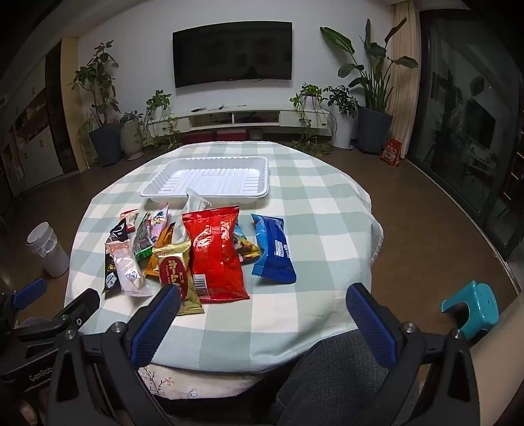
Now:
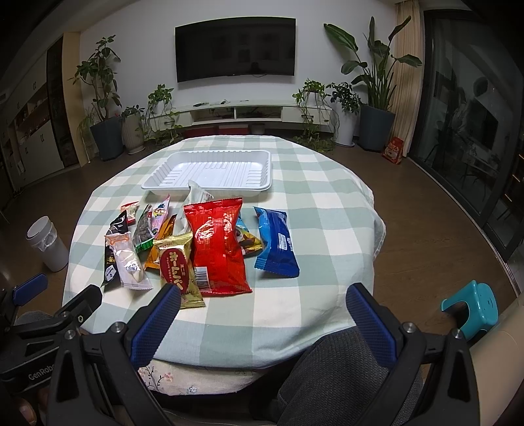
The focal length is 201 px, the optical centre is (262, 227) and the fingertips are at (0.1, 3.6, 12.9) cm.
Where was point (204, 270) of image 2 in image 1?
[202, 277]
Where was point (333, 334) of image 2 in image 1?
[330, 339]
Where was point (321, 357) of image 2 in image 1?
[317, 361]
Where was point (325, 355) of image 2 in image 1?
[320, 359]
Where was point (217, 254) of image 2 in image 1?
[215, 262]
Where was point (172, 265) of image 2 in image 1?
[171, 273]
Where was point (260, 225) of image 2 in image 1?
[258, 233]
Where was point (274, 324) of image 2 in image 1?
[272, 329]
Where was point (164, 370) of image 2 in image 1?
[165, 375]
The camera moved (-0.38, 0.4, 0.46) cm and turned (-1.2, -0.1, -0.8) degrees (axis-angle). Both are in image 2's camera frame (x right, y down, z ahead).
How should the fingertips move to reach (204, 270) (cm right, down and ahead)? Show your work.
Match in image 1: (202, 277)
Lens distortion: small
With the camera's turn undone = (202, 277) rotated by (1.2, 0.1, 0.8) degrees = (202, 272)
Parallax in x = 202 - 204 = -2 px, too small to triangulate
Estimated depth: about 21.3 cm
Right of the camera: about -6.5 cm
Down from the camera: about 4.8 cm
Offset = (right, down, depth) - fingertips = (-6.5, 4.8, 21.3) - (0.1, 3.6, 12.9) = (-6.6, 1.2, 8.4) cm
Between the fingers? no
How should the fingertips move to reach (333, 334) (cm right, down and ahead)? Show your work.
Match in image 1: (330, 339)
Lens distortion: too large to triangulate
Estimated depth: about 16.0 cm
Right of the camera: about 6.6 cm
Down from the camera: about 10.0 cm
Offset = (right, down, depth) - fingertips = (6.6, 10.0, 16.0) - (0.1, 3.6, 12.9) = (6.5, 6.4, 3.1) cm
Between the fingers? no
